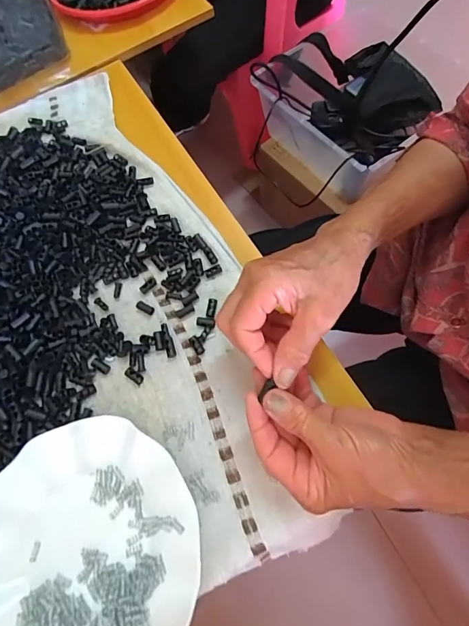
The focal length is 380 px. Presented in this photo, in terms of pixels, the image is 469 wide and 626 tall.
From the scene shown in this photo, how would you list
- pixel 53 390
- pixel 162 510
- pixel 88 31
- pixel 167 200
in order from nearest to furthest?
pixel 162 510
pixel 53 390
pixel 167 200
pixel 88 31

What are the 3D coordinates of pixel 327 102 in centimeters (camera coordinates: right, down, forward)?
(18.2, -41.8, 69.7)

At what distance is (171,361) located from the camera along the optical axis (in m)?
0.385

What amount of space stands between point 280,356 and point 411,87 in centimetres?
66.0

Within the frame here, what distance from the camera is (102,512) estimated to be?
0.354 meters

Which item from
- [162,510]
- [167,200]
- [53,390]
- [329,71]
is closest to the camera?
[162,510]

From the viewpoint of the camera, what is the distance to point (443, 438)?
0.312 meters

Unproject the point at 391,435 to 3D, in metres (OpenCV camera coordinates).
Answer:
(0.110, 0.081, 0.299)

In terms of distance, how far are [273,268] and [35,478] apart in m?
0.275

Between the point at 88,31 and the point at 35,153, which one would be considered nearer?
the point at 35,153

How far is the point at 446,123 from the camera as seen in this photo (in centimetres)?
34.5

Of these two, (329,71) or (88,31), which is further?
(329,71)

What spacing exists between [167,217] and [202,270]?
77 millimetres

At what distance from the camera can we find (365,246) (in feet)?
0.977

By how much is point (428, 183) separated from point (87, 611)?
44.3cm

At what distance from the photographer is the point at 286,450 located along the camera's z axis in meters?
0.311

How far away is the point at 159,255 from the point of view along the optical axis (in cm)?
41.1

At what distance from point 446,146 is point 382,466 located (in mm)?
278

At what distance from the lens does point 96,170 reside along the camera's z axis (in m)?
0.445

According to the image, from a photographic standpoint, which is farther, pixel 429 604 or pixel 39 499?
pixel 429 604

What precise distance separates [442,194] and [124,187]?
1.094ft

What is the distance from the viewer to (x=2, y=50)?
1.479ft

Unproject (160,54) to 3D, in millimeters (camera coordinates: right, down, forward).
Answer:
(-137, -482, 630)
